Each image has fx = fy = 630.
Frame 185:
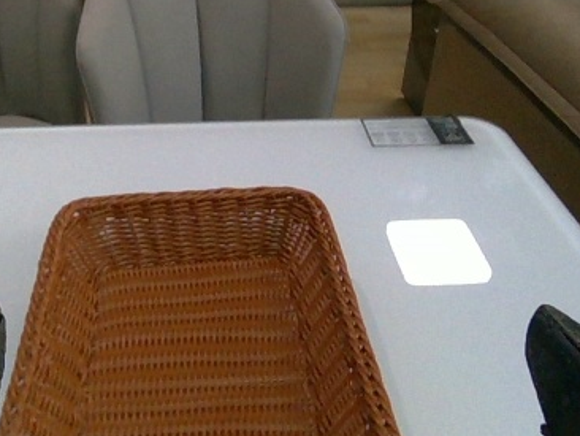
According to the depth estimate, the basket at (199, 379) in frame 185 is 0.486m from the camera.
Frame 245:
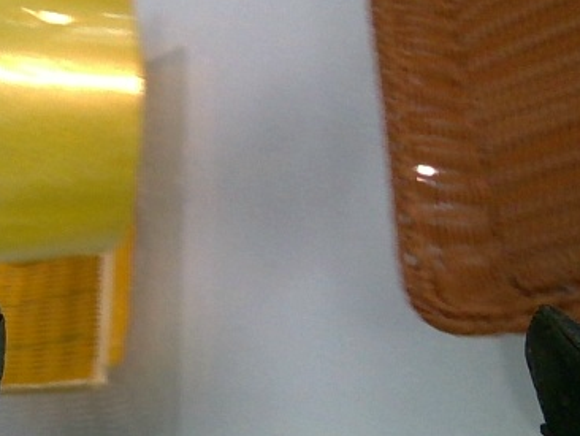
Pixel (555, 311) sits 0.103m from the camera.
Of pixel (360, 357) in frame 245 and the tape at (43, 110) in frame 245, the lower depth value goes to the tape at (43, 110) in frame 245.
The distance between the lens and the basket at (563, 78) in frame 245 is 0.391m.
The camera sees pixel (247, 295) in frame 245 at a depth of 0.480m.
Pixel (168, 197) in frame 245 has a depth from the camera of 0.568m.
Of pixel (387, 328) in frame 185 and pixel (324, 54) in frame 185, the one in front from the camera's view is pixel (387, 328) in frame 185.
